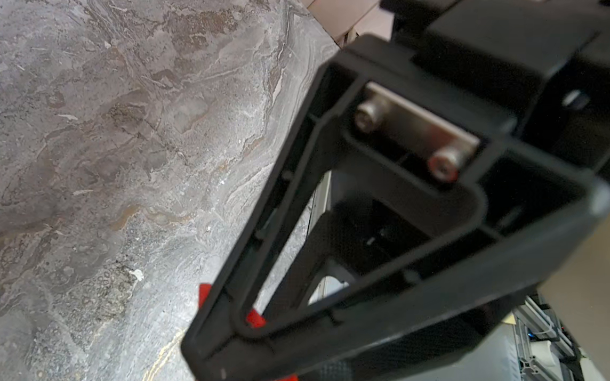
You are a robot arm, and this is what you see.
1. i need the depth for the spot at column 456, row 119
[A] 8 centimetres
[B] 17 centimetres
A
2. Any idea how far the spot at column 456, row 119 is from the spot at column 26, row 334?
[A] 22 centimetres
[B] 34 centimetres
[C] 53 centimetres
A
3. what is distance of the spot at column 27, row 125 to the camera
[A] 21 centimetres
[B] 10 centimetres
A
4. What's the z-distance of the spot at column 225, row 216 from the camera?
[A] 71 centimetres
[B] 31 centimetres
[C] 47 centimetres
B
5. From where this photo was taken, how far away is the spot at column 123, row 64?
[A] 18 centimetres
[B] 11 centimetres
[C] 29 centimetres
C
6. Depth to the spot at column 223, row 270, please.
[A] 8 centimetres
[B] 4 centimetres
A
